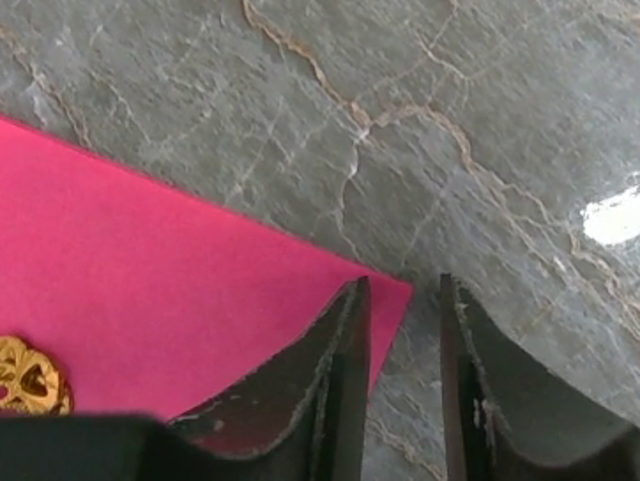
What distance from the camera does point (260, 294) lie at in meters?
0.161

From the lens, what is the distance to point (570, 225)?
140 millimetres

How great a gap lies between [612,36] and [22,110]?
13.0cm

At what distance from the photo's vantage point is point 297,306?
0.160 meters

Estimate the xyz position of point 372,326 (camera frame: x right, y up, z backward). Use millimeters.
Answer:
(12, -19, -157)

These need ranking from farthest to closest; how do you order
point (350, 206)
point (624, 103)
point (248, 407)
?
point (350, 206), point (624, 103), point (248, 407)

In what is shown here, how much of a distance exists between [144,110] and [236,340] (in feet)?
0.183

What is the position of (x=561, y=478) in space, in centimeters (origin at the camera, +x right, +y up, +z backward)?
(1.6, -1.5, -4.4)

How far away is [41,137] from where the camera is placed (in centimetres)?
16.4

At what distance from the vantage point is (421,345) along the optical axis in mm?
156

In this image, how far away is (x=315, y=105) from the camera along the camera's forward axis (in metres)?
0.147

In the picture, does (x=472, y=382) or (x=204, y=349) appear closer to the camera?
(x=472, y=382)

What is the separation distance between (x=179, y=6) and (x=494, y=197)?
78 mm

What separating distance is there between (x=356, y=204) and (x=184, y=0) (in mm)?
56

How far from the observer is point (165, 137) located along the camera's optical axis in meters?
0.158

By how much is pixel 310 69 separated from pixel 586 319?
7.9 centimetres

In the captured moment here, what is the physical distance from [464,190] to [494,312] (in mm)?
28

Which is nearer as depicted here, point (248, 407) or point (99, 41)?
point (248, 407)

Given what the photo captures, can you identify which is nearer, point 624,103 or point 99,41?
point 624,103

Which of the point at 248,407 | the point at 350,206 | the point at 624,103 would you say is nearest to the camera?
the point at 248,407

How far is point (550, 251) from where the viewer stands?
5.62 inches

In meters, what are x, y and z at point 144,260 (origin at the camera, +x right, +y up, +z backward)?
(-0.040, -0.004, -0.166)

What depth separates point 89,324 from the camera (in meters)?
0.174
